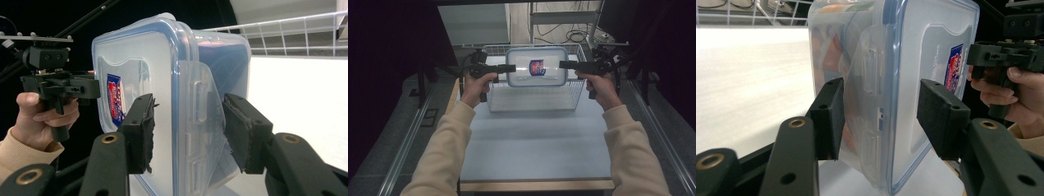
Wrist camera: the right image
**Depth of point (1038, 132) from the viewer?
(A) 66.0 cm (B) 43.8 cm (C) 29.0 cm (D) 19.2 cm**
C

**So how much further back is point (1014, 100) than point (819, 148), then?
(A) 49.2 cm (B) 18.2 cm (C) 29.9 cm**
B

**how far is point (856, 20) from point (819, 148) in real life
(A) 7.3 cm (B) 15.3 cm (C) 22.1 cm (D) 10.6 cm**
A

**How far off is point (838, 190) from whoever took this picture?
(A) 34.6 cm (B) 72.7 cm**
A

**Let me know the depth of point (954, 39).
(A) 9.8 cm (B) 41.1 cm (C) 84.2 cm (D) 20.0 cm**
D

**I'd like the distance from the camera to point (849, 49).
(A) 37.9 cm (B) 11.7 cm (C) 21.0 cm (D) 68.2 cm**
B

